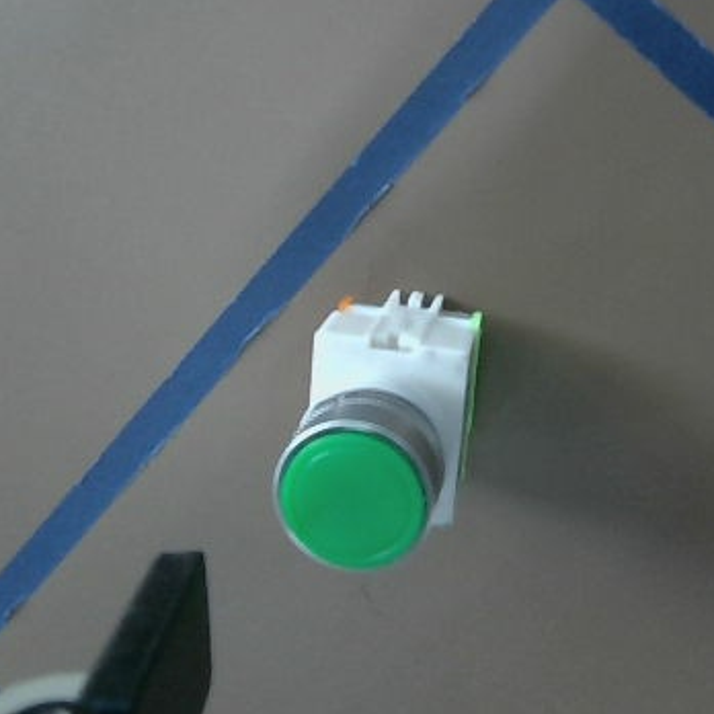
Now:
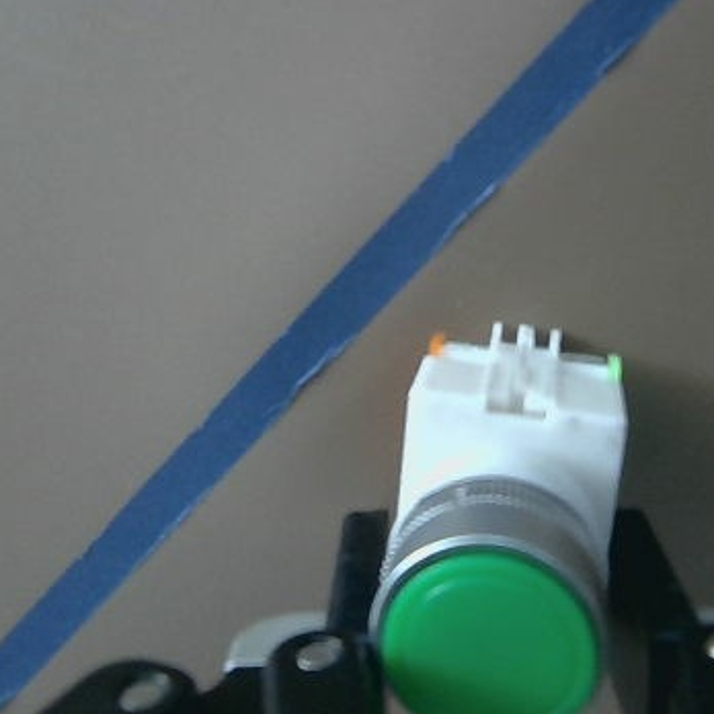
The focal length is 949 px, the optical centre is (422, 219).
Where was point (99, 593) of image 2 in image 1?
[93, 513]
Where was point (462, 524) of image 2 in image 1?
[338, 415]
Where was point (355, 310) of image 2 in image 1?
[287, 282]
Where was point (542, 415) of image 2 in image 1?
[410, 350]
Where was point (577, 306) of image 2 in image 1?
[456, 277]
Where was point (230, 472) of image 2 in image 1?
[194, 412]
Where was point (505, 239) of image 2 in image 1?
[398, 225]
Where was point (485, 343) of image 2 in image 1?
[382, 304]
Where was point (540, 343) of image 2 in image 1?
[425, 304]
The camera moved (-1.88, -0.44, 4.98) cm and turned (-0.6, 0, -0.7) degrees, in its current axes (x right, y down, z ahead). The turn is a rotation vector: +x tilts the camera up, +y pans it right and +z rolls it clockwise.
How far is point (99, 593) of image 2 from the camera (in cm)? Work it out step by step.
In image 1: (93, 513)
Lens distortion: small
Without the rotation = (93, 513) rotated by (0.6, 0, 0.7) degrees = (91, 498)
Disparity in y = 498 - 593 = -95 px
Pixels from centre = 498 - 219 = 279 px
Depth = (focal length · move down - pixels from centre · move ahead) / disparity = (949 · (-0.44) - 279 · 4.98) / (-95) = (-417.56 - 1389.42) / (-95) = -1806.98 / (-95) = 19.0 cm
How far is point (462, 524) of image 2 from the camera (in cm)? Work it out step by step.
In image 1: (338, 415)
Lens distortion: small
Without the rotation = (338, 415) rotated by (0.6, 0, 0.7) degrees = (336, 404)
Disparity in x = 336 - 462 = -126 px
Pixels from centre = 336 - 422 = -86 px
Depth = (focal length · move right - pixels from centre · move ahead) / disparity = (949 · (-1.88) - (-86) · 4.98) / (-126) = (-1784.12 - (-428.28)) / (-126) = -1355.84 / (-126) = 10.8 cm
